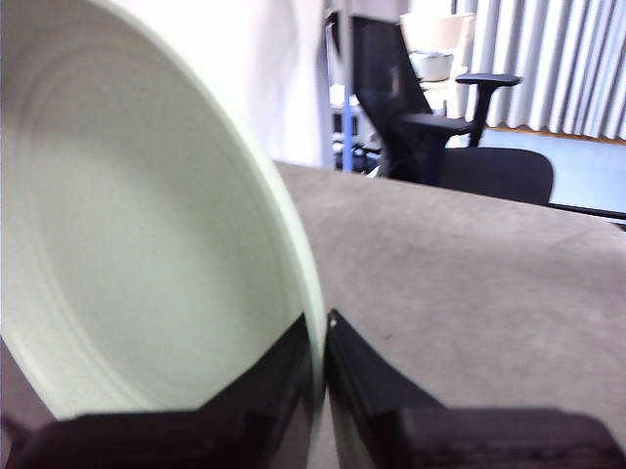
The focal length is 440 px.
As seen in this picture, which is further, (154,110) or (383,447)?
(154,110)

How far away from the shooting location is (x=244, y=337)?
0.155 metres

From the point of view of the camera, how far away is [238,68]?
3.300ft

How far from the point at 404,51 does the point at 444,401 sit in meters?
1.521

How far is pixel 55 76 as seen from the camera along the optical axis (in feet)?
0.467

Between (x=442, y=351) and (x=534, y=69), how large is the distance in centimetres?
283.5

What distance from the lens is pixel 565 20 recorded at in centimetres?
255.9

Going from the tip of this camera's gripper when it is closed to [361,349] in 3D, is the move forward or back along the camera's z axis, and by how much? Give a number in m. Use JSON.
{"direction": "back", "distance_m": 0.029}

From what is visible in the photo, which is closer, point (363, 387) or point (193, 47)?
point (363, 387)

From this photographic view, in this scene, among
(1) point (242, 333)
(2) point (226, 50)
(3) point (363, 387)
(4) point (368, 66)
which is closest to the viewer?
(3) point (363, 387)

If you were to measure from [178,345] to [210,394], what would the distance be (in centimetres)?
2.2

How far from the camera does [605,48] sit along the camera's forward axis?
2.531 metres

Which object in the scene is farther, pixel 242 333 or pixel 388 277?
pixel 388 277

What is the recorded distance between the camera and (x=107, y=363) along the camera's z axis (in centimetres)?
19.0

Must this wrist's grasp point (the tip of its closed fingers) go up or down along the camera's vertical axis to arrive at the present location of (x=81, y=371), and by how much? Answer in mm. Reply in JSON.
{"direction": "down", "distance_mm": 31}

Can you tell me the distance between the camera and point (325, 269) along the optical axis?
23.52 inches

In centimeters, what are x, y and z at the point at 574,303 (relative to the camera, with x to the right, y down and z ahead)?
(30.0, 8.1, 52.7)

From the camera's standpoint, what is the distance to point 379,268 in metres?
0.595

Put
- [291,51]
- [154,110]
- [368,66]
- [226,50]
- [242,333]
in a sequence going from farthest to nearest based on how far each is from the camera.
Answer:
[368,66] → [291,51] → [226,50] → [242,333] → [154,110]

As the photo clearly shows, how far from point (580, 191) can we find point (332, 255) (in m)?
2.123

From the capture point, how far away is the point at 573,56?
2.633 metres

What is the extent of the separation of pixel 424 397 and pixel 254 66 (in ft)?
3.553

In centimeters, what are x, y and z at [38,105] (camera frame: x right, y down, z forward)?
(-9.6, -4.4, 15.1)

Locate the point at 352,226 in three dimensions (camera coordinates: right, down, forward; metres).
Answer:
(0.050, -0.014, 0.685)

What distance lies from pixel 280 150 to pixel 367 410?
120.3 centimetres

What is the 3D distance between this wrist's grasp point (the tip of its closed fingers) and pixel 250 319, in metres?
0.029

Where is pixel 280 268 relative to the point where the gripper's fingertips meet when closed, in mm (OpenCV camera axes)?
(-12, -17, 0)
